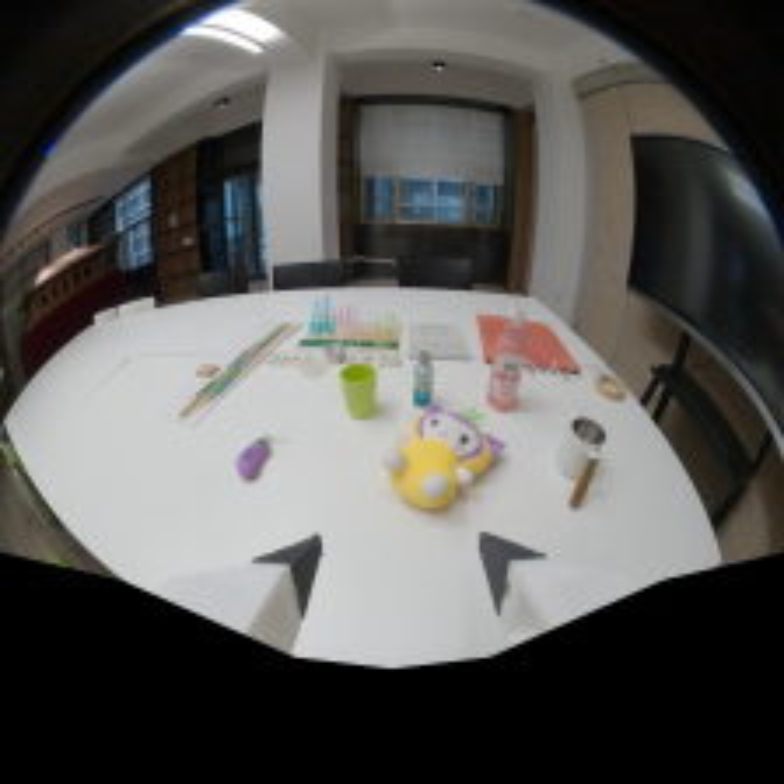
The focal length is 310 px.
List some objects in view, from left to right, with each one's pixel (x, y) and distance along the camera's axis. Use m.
- black chair: [232, 281], 1.939 m
- purple eggplant toy: [253, 460], 0.473 m
- black chair: [320, 271], 1.720 m
- green plastic cup: [358, 379], 0.619 m
- blue bottle: [425, 369], 0.593 m
- yellow plush toy: [442, 449], 0.432 m
- gray notebook: [442, 341], 0.905 m
- black chair: [446, 274], 1.817 m
- pink drink bottle: [509, 355], 0.553 m
- red folder: [544, 348], 0.879 m
- tape roll: [607, 386], 0.671 m

